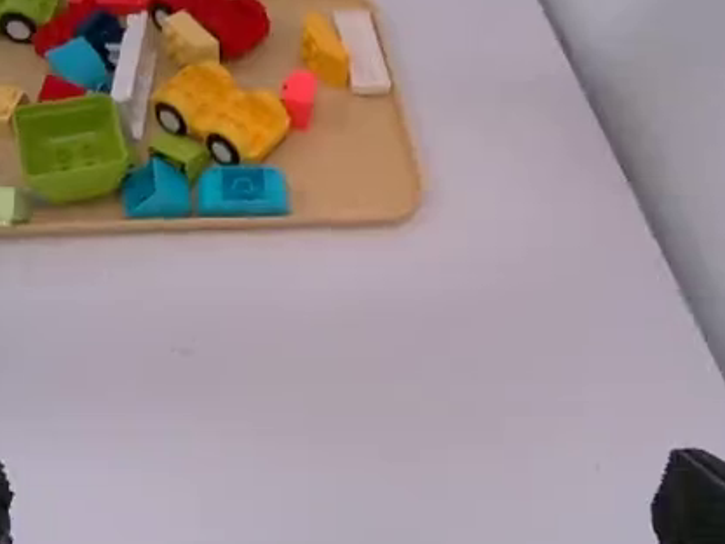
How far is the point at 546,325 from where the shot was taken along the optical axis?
0.469m

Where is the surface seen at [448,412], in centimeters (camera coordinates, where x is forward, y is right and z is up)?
(42.2, 5.2, -8.5)

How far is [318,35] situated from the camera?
1.794 feet

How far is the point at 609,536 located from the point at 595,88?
40.8 centimetres

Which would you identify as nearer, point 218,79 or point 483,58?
point 218,79

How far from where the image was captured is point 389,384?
1.394 ft

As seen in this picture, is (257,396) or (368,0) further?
(368,0)

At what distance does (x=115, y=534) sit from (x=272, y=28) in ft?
1.388

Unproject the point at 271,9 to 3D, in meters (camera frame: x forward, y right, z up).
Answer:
(0.602, -0.082, 0.236)

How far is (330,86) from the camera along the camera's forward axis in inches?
21.97

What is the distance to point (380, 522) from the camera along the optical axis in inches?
14.93

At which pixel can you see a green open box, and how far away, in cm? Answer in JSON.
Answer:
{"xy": [72, 149], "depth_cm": 45.6}

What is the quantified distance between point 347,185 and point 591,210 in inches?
7.54

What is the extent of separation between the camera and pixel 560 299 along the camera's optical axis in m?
0.483

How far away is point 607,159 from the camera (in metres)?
0.570

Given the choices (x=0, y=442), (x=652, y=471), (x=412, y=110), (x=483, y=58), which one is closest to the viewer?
(x=0, y=442)

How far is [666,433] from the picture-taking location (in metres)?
0.440

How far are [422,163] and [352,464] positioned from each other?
0.244m
